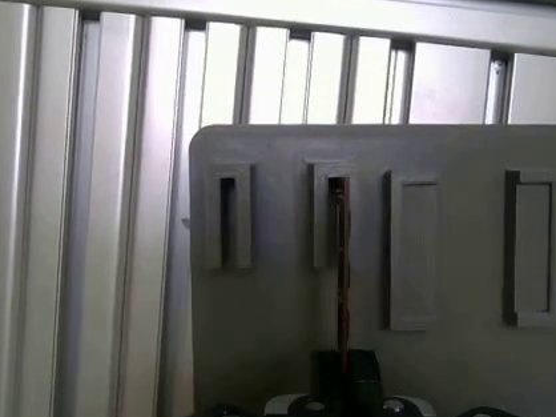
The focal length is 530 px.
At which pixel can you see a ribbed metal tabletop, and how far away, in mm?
[32, 215], 202 mm

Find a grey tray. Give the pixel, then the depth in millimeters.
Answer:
(459, 363), 198 millimeters

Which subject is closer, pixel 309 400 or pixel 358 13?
pixel 309 400

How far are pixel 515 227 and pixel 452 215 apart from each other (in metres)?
0.02

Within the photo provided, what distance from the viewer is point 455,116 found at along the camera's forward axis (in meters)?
0.20

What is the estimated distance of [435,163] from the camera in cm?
19.3

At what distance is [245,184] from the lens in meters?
0.18

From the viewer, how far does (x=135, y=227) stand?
0.20m

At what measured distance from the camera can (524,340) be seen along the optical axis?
19.7cm

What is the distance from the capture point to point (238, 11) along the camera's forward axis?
0.648 feet

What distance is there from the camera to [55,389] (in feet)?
0.68

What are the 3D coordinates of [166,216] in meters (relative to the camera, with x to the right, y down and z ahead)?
(-0.042, 0.003, 0.203)

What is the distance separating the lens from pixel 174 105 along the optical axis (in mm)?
200

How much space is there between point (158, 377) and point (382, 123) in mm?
131

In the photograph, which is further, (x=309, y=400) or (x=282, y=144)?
(x=282, y=144)

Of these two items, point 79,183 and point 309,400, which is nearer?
point 309,400

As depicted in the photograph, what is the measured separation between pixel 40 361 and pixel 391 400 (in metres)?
0.14

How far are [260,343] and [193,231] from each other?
0.159ft

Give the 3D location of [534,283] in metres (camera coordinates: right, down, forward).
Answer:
(0.096, 0.028, 0.192)
